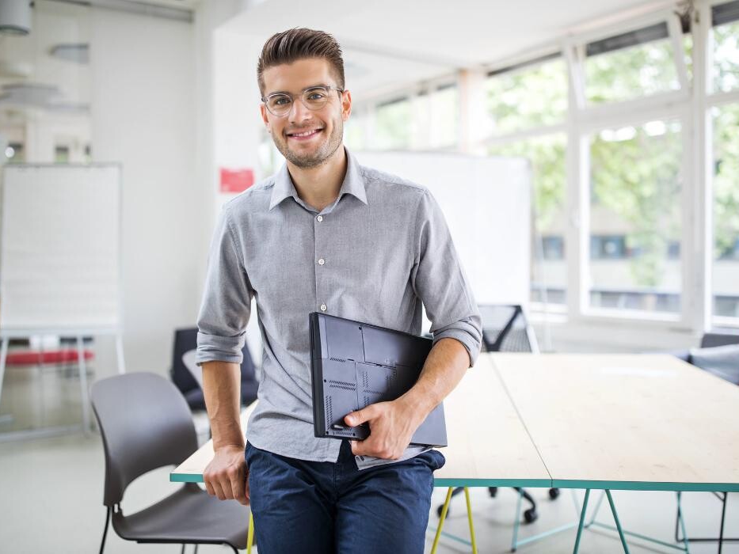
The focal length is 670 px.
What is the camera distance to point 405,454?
4.55 ft

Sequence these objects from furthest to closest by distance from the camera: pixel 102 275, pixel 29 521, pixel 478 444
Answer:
pixel 102 275
pixel 29 521
pixel 478 444

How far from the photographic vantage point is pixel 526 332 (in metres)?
4.47

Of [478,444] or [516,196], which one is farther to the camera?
[516,196]

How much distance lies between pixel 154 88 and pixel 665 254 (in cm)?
456

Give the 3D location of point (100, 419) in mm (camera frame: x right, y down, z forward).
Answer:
(-853, 452, 2150)

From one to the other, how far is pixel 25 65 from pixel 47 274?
169cm

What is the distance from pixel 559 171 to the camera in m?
6.52

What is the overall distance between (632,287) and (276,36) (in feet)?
17.2

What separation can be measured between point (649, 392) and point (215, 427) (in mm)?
1986

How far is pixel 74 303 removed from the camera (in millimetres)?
4886

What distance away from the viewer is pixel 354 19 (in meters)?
5.66

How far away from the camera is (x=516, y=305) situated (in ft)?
14.7

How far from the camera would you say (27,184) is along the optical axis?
494 centimetres

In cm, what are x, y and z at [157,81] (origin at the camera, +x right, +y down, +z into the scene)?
(-180, -166, 574)

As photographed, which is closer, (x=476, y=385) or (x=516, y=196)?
(x=476, y=385)

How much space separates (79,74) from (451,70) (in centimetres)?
365

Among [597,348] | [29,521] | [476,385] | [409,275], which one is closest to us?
[409,275]

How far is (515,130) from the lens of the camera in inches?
270

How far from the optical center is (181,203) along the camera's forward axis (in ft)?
19.2

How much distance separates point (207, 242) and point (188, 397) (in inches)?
59.7

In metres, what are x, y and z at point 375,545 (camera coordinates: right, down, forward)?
(0.01, 0.51, 1.27)

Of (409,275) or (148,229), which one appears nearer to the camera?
(409,275)
